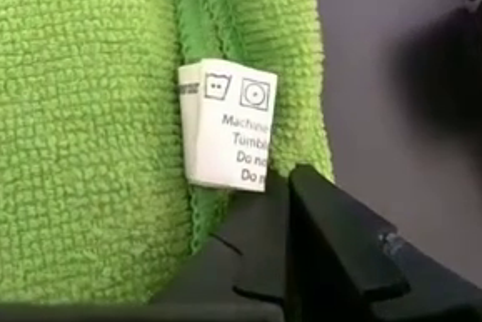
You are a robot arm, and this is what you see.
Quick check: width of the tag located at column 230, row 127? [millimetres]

16

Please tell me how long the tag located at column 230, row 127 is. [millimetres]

23

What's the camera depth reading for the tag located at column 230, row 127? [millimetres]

95

